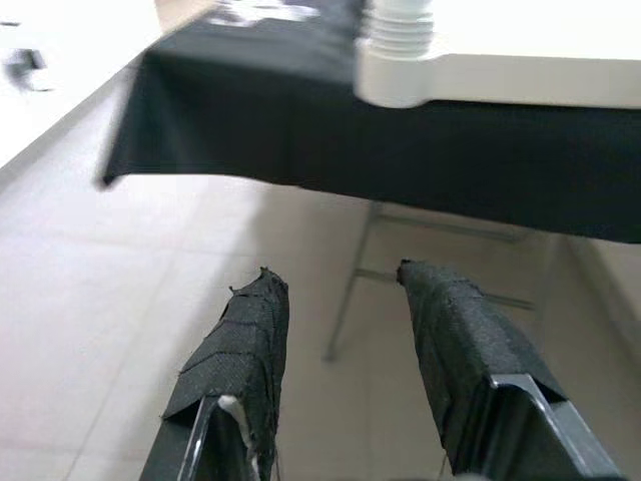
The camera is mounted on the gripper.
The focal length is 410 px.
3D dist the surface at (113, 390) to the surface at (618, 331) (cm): 113.4
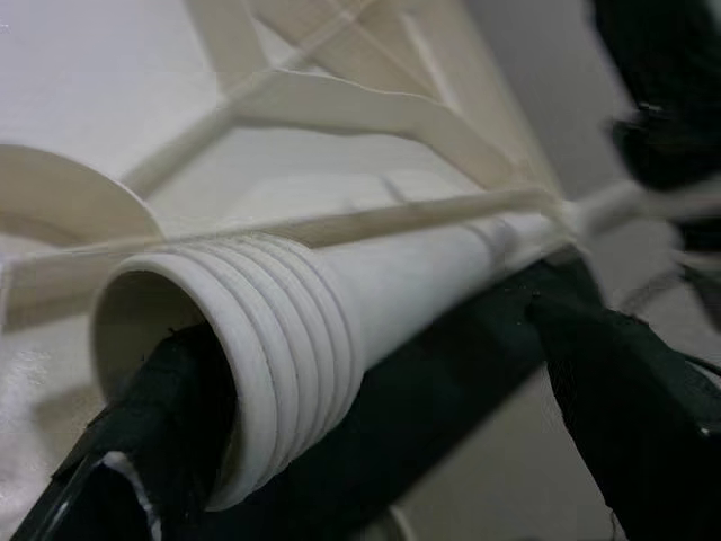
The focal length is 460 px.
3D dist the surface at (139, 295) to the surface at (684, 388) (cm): 8.8
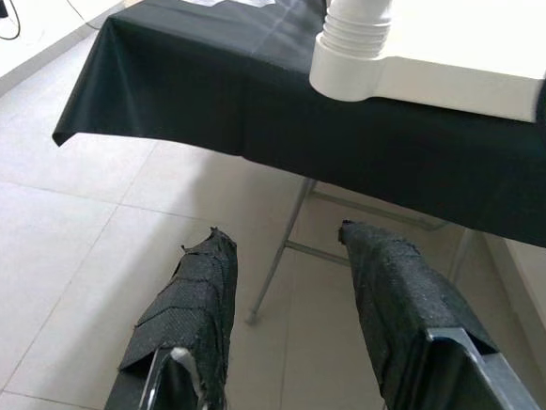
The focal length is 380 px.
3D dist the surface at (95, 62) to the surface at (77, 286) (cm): 63.9
